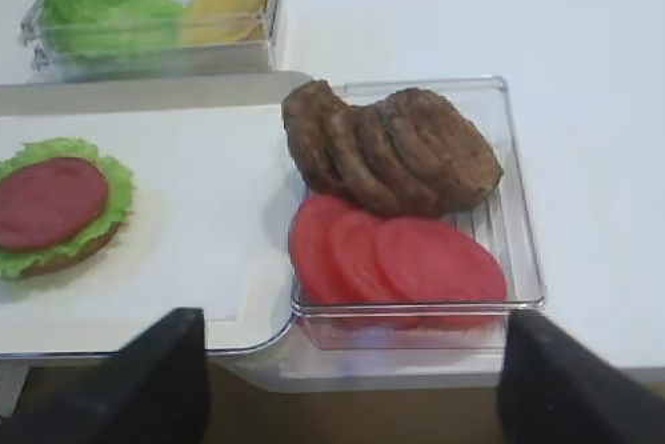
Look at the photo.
How close are the fingertips to the hamburger at (44,206), distance-wise? 0.366 m
